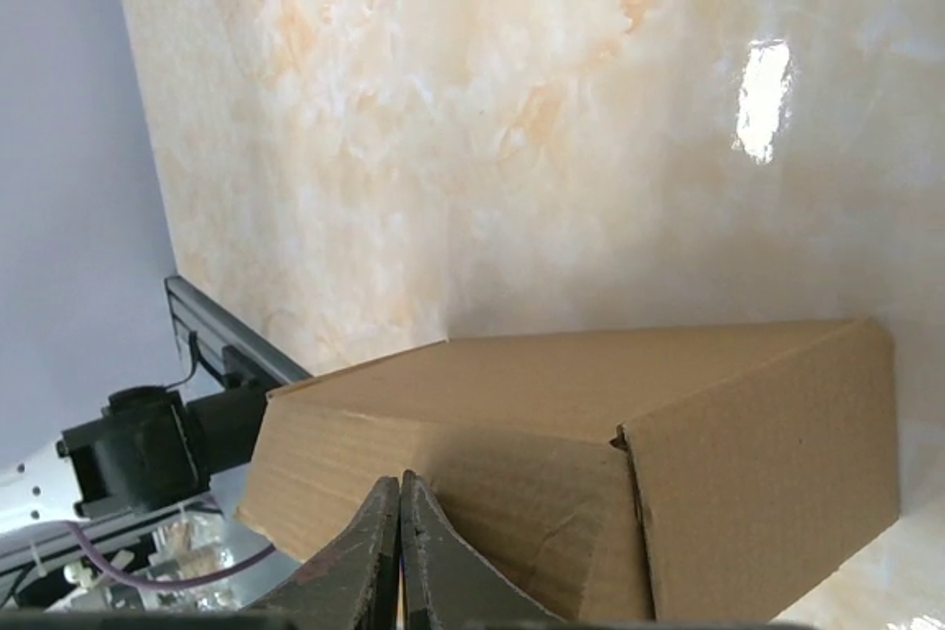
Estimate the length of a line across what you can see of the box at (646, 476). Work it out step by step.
Physical size ≈ 19.9 cm
Opposite edges: (246, 495), (896, 465)
Size in the image = √((896 − 246)² + (495 − 465)²) = 651 px
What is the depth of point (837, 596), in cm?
17.8
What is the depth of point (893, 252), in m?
0.143
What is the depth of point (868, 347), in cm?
14.5
